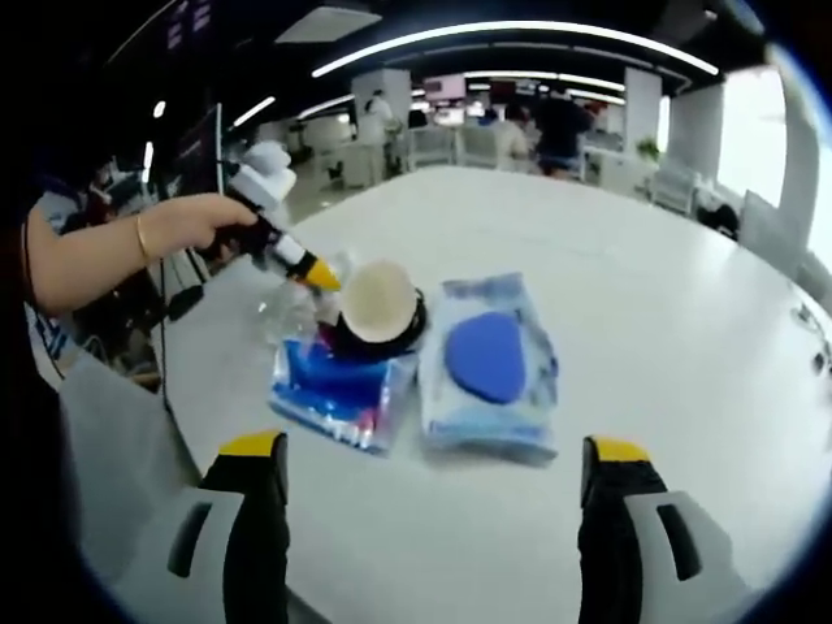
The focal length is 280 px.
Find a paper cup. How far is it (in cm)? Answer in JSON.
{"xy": [380, 298], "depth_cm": 25.1}
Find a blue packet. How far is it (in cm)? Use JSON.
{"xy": [515, 429], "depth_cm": 18.8}
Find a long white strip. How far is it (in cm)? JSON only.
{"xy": [243, 117], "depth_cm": 340.9}
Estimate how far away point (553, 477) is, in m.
0.17
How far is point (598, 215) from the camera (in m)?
0.56
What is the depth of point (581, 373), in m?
0.24
